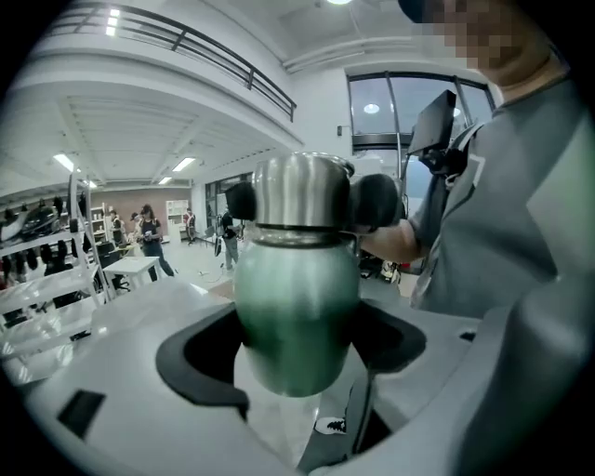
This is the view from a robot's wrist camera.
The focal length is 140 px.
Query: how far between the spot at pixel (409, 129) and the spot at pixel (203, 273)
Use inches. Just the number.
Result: 214.2
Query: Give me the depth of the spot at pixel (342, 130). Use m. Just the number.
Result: 2.388
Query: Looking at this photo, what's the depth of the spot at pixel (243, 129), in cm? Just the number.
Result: 170.5
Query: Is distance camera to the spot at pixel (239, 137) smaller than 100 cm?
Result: no
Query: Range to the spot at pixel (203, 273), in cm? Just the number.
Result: 287.2
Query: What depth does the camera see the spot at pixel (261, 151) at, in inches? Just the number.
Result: 127.1
